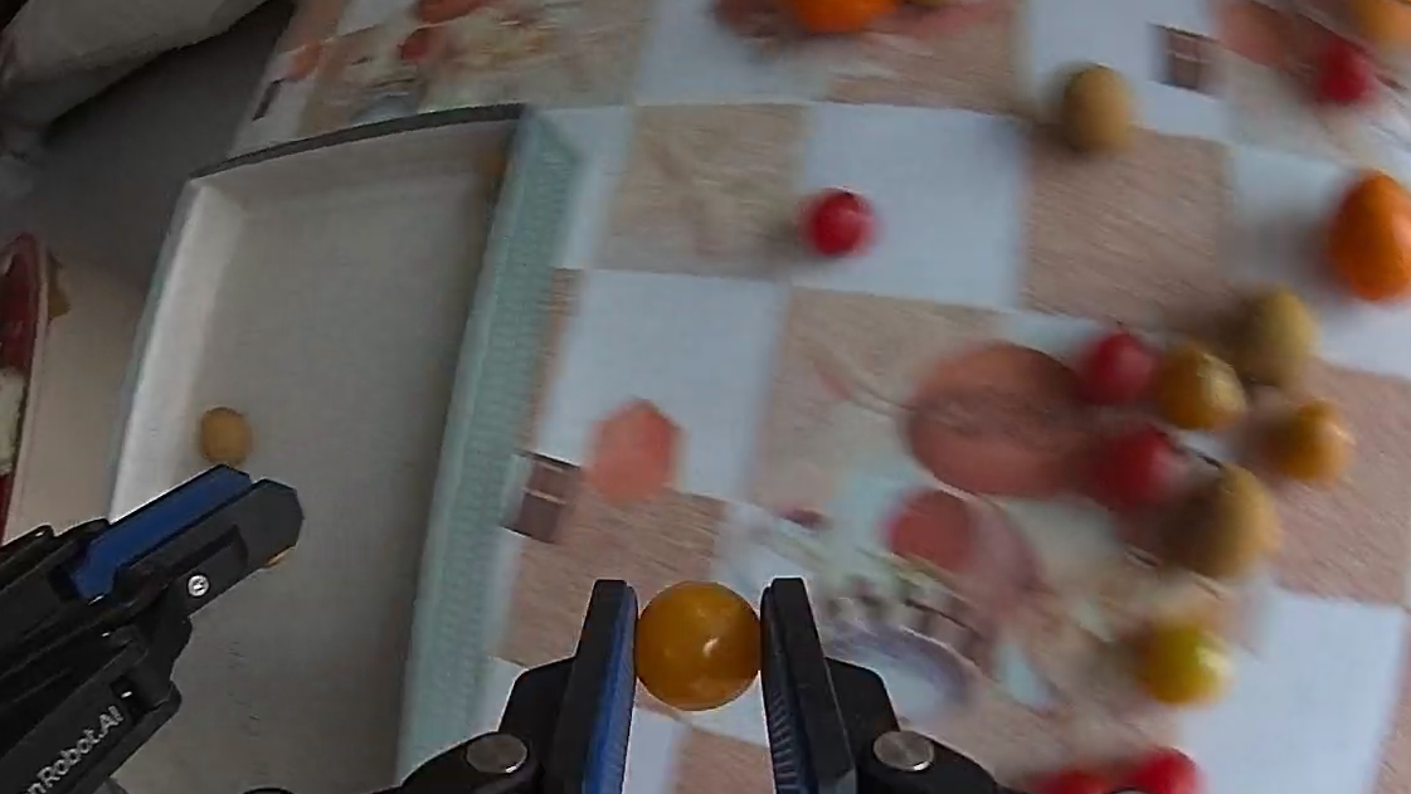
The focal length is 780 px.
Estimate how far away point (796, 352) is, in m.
0.22
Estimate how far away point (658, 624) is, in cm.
11.8
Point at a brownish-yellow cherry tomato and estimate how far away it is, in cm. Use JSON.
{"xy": [695, 634], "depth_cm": 11.5}
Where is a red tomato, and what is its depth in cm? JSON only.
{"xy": [1114, 374], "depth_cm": 16.9}
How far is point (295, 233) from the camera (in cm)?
30.8
